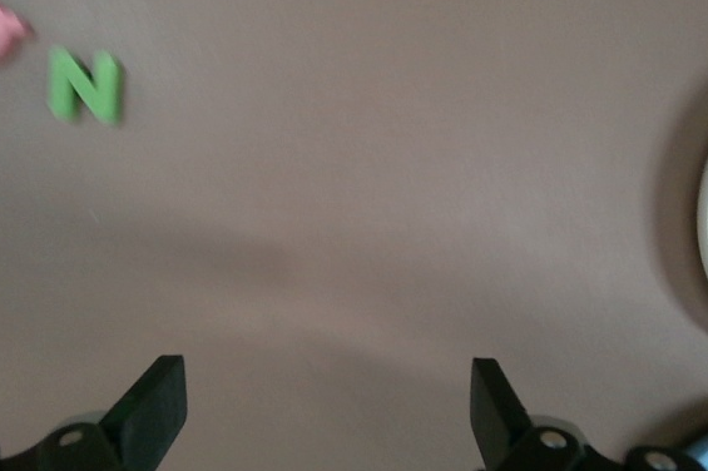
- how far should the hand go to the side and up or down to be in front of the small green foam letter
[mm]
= left: 130; up: 114
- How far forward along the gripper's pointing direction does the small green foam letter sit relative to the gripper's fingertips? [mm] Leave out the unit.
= 82
